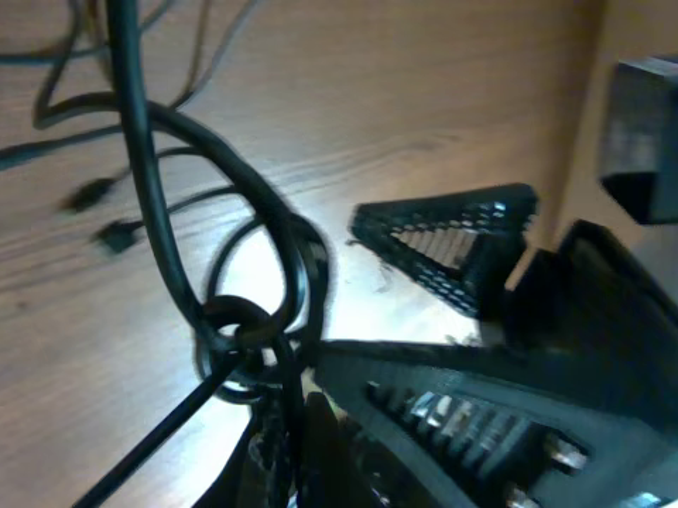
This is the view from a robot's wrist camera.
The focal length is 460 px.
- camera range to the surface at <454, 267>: 0.222 m
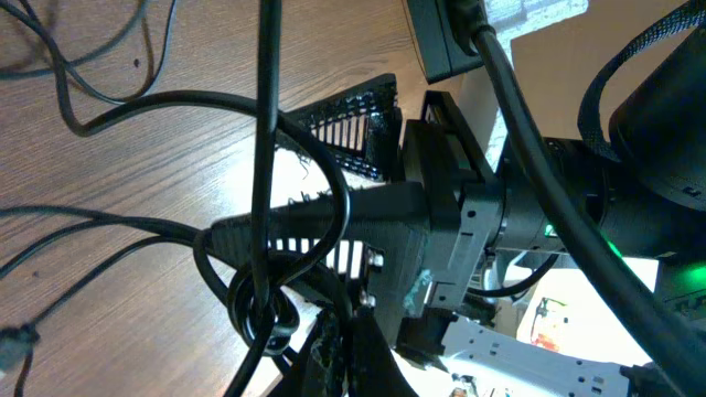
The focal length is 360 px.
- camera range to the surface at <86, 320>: 0.278 m
